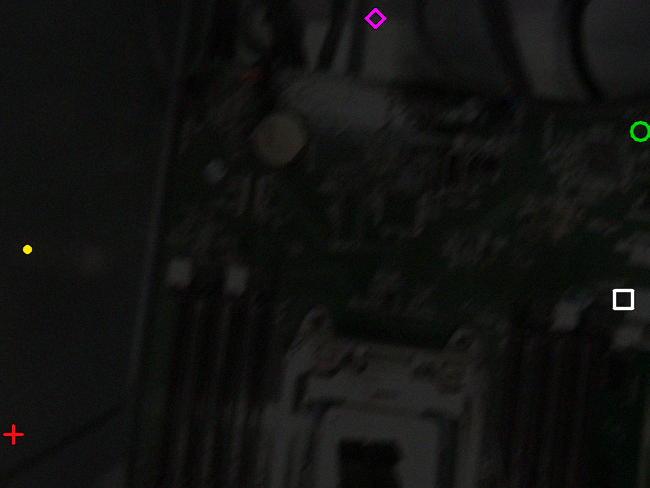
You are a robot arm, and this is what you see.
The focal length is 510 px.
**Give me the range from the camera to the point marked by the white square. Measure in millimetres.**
About 189 mm from the camera.

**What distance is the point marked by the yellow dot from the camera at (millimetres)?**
About 119 mm.

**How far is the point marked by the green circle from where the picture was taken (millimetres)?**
Looks like 193 mm.

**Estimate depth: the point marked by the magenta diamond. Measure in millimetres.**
Looks like 214 mm.

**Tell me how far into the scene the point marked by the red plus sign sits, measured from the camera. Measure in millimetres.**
That's 121 mm.

